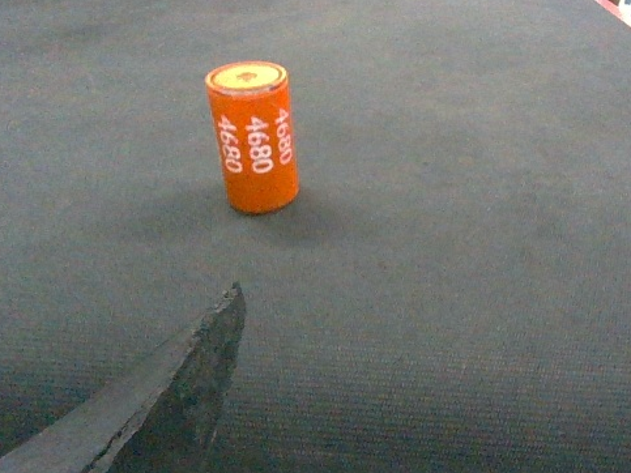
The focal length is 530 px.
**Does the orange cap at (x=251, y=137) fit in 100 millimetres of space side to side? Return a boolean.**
true

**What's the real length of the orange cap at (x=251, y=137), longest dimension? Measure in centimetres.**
9.5 centimetres

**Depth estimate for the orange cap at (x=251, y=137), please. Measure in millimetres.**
310 millimetres

